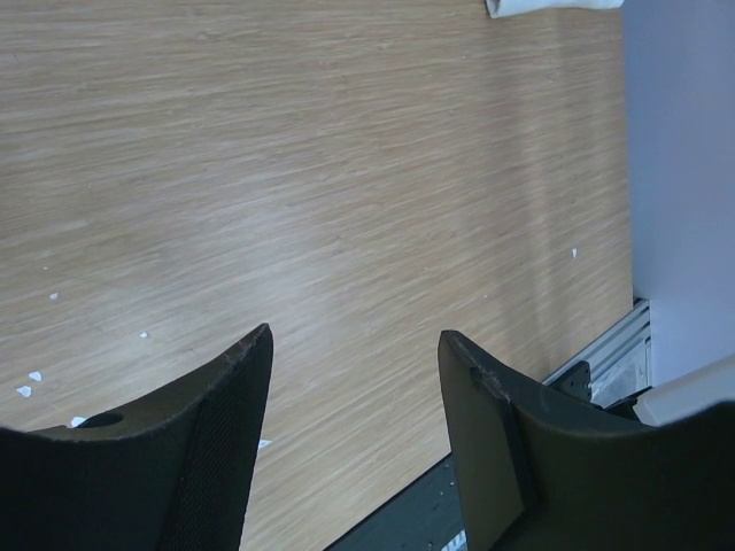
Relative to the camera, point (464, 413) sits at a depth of 4.4 inches.
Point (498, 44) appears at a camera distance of 19.2 inches.
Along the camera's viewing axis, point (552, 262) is 23.5 inches out.
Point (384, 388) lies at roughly 17.8 inches from the camera.
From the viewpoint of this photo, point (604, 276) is 26.9 inches away.
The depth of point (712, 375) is 17.3 inches.
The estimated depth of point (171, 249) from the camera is 12.5 inches.
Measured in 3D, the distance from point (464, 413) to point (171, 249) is 10.6 inches.
